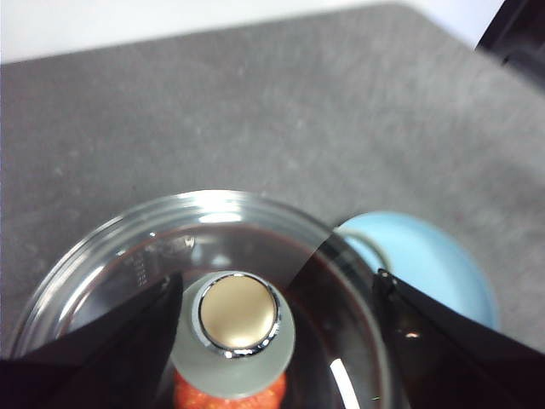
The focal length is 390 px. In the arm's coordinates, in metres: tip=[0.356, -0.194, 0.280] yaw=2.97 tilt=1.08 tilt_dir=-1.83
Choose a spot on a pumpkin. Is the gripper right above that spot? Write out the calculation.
Pumpkin: pixel (188, 396)
Where the gripper would land: (254, 356)
Offset right in the image ~ -0.030 m
Offset up in the image ~ -0.010 m
Image right, in the arm's axes = (cos(yaw), sin(yaw)) = (cos(2.97), sin(2.97)) = (-0.985, 0.171)
Image up, in the arm's axes = (-sin(yaw), cos(yaw)) = (-0.171, -0.985)
Move = offset right * image right + offset up * image up = -0.030 * (-0.985, 0.171) + (-0.010) * (-0.171, -0.985) = (0.031, 0.005) m
Goal = tip + move = (0.356, -0.194) + (0.031, 0.005) = (0.387, -0.189) m
Length of the move = sqrt(0.031**2 + 0.005**2) = 0.031 m
Lined up (within 0.02 m)? 0.031 >= 0.02, so no
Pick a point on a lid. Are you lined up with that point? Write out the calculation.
Lid: pixel (275, 302)
Where the gripper would land: (254, 356)
Offset right in the image ~ 0.009 m
Offset up in the image ~ 0.028 m
Image right, in the arm's axes = (cos(yaw), sin(yaw)) = (cos(2.97), sin(2.97)) = (-0.985, 0.171)
Image up, in the arm's axes = (-sin(yaw), cos(yaw)) = (-0.171, -0.985)
Move = offset right * image right + offset up * image up = 0.009 * (-0.985, 0.171) + 0.028 * (-0.171, -0.985) = (-0.014, -0.026) m
Goal = tip + move = (0.356, -0.194) + (-0.014, -0.026) = (0.342, -0.220) m
Length of the move = sqrt((-0.014)**2 + (-0.026)**2) = 0.030 m
Lined up (within 0.02 m)? 0.030 >= 0.02, so no
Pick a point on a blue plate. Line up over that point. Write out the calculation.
Blue plate: pixel (422, 255)
Where the gripper would land: (254, 356)
Offset right in the image ~ 0.220 m
Offset up in the image ~ 0.199 m
Image right, in the arm's axes = (cos(yaw), sin(yaw)) = (cos(2.97), sin(2.97)) = (-0.985, 0.171)
Image up, in the arm's axes = (-sin(yaw), cos(yaw)) = (-0.171, -0.985)
Move = offset right * image right + offset up * image up = 0.220 * (-0.985, 0.171) + 0.199 * (-0.171, -0.985) = (-0.251, -0.158) m
Goal = tip + move = (0.356, -0.194) + (-0.251, -0.158) = (0.105, -0.352) m
Length of the move = sqrt((-0.251)**2 + (-0.158)**2) = 0.297 m
Lined up to begin with (within 0.02 m)? 0.297 >= 0.02, so no
